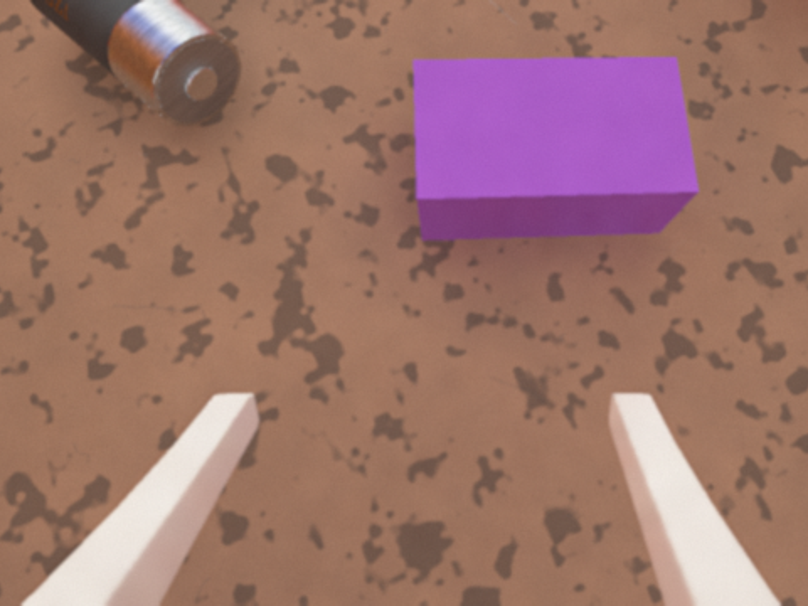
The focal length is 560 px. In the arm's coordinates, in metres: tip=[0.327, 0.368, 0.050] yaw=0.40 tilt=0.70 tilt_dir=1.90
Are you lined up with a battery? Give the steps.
Battery: at (154, 53)
Spot straight below the gripper: (438, 425)
Offset right in the picture ≈ -0.086 m
Offset up in the picture ≈ 0.106 m
Picture right, in the arm's axes = (cos(yaw), sin(yaw)) = (cos(0.40), sin(0.40)) = (0.921, 0.389)
Picture up, in the arm's axes = (-sin(yaw), cos(yaw)) = (-0.389, 0.921)
Move = offset right × picture right + offset up × picture up = -0.086 × (0.921, 0.389) + 0.106 × (-0.389, 0.921) = (-0.120, 0.064) m
Goal = tip + move = (0.327, 0.368) + (-0.120, 0.064) = (0.207, 0.432) m
Length of the move = √((-0.120)² + 0.064²) = 0.136 m
Lined up (within 0.02 m)? 0.136 ≥ 0.02, so no
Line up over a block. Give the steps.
Block: at (549, 147)
Spot straight below the gripper: (438, 425)
Offset right in the picture ≈ 0.031 m
Offset up in the picture ≈ 0.078 m
Picture right, in the arm's axes = (cos(yaw), sin(yaw)) = (cos(0.40), sin(0.40)) = (0.921, 0.389)
Picture up, in the arm's axes = (-sin(yaw), cos(yaw)) = (-0.389, 0.921)
Move = offset right × picture right + offset up × picture up = 0.031 × (0.921, 0.389) + 0.078 × (-0.389, 0.921) = (-0.002, 0.084) m
Goal = tip + move = (0.327, 0.368) + (-0.002, 0.084) = (0.325, 0.452) m
Length of the move = √((-0.002)² + 0.084²) = 0.084 m
Lined up before the move (within 0.02 m)? 0.084 ≥ 0.02, so no
